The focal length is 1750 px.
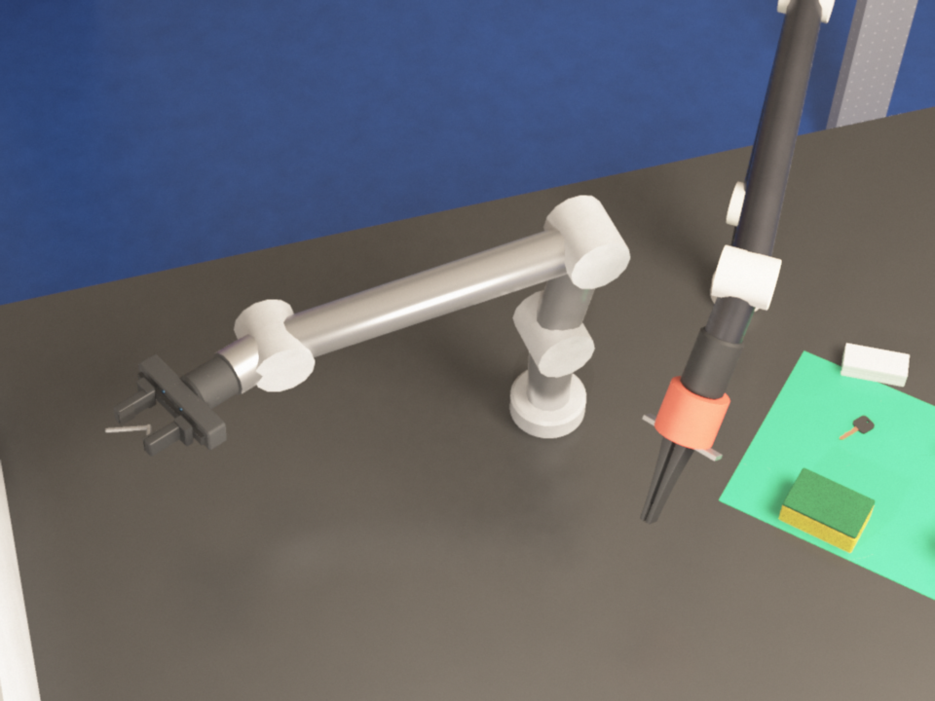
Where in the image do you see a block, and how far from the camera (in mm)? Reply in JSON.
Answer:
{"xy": [875, 364], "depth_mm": 2340}

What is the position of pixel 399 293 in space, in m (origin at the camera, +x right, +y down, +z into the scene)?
(-0.080, -0.067, 2.069)

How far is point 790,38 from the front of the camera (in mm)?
2084

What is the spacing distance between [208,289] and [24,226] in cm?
124.5

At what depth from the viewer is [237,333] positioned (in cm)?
211.5

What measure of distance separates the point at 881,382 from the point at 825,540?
10.82 inches

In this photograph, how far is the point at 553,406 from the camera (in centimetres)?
226.3

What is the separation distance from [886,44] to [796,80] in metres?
1.51

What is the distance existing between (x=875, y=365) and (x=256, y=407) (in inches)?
32.51

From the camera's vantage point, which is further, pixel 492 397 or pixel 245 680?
pixel 492 397

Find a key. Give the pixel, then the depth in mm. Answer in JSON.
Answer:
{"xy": [859, 426], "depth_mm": 2299}

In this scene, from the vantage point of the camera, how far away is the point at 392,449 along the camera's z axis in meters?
2.27

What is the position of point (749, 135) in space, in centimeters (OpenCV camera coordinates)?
(60.2, -45.8, 373.5)

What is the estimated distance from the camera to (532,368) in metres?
2.22

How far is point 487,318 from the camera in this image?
2.41 m

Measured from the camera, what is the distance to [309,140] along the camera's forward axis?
370.9 centimetres

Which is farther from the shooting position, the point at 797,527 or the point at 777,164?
the point at 797,527

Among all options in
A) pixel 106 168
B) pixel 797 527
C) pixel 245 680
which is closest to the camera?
pixel 245 680

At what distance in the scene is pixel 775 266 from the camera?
6.184 ft
